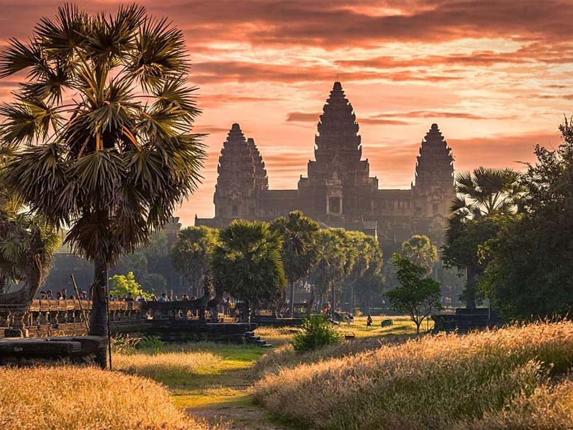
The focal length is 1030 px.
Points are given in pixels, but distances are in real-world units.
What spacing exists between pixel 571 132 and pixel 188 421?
25.5 meters

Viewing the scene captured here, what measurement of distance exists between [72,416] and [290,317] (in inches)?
2491

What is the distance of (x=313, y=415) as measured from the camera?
19.3 metres

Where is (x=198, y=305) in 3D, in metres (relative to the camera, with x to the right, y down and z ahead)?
(-4.95, 5.11, 57.90)

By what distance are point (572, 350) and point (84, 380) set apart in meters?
9.38

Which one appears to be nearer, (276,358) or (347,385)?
(347,385)

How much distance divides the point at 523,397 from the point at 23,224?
3051 cm

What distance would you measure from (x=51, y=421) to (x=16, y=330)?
23.9m

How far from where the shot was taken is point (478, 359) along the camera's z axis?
1815 centimetres

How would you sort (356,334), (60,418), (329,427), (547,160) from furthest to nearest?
(356,334) > (547,160) > (329,427) > (60,418)

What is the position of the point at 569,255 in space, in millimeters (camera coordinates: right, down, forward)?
(10178, 1454, 36896)

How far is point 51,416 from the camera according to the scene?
15547 millimetres

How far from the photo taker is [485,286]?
48.9m

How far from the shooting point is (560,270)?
37.0 metres

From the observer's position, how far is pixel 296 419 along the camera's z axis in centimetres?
2042

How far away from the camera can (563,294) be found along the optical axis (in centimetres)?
3705

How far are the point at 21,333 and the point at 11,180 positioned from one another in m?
14.2

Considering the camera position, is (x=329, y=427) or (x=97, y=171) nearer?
(x=329, y=427)

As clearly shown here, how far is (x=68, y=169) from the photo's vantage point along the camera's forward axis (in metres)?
25.4

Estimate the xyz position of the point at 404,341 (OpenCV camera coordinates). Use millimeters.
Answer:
(4409, 4731, 38416)

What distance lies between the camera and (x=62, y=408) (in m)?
16.3

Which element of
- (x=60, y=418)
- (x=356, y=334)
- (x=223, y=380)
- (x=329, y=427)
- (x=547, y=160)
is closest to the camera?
(x=60, y=418)
